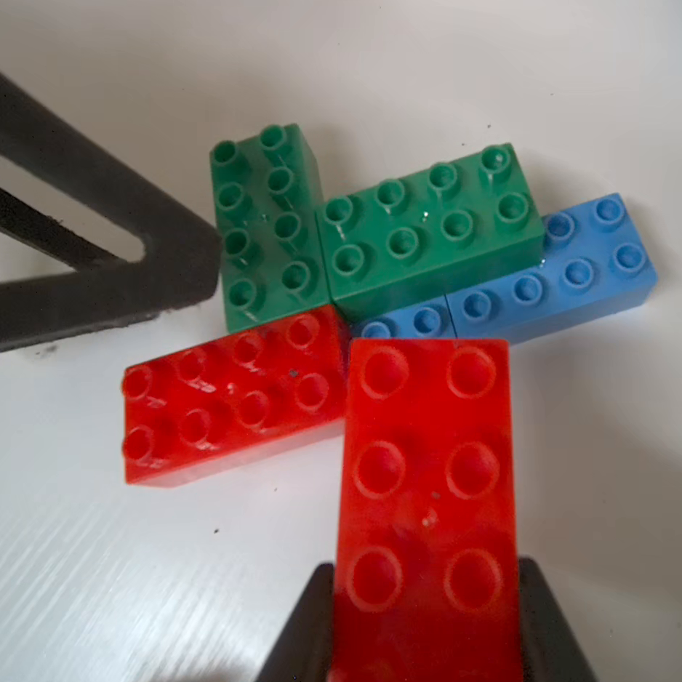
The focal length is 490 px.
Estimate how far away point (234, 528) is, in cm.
15.9
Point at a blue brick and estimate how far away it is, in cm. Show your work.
Location: (592, 278)
Endpoints: (448, 306), (642, 244)
Span in the image = √((642 - 448)² + (306 - 244)²) = 204 px
Physical span ≈ 6.2 cm
Distance from the camera = focal length · physical span / span in the image = 490 · 6.2 / 204 = 14.9 cm
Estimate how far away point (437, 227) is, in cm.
14.7
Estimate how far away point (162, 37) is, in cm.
23.9
